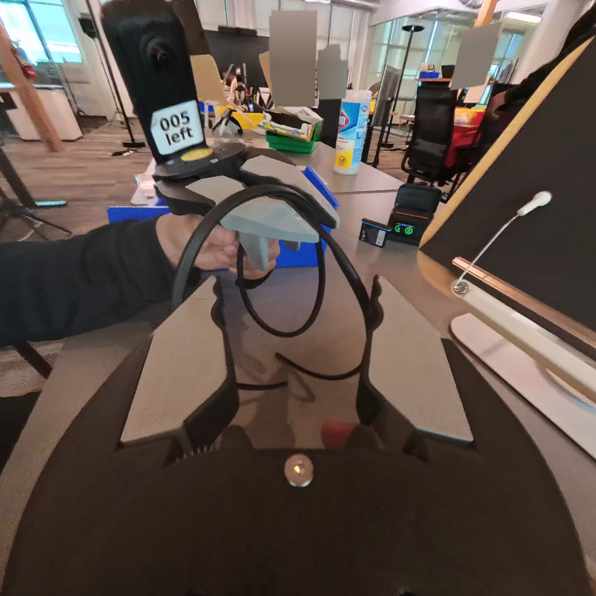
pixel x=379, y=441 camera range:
71 mm.
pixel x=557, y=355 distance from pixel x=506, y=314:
38 mm.
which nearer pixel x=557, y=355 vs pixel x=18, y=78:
Pixel x=557, y=355.
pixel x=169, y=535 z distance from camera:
41 mm.
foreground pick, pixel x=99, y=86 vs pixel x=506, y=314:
Pixel x=506, y=314.
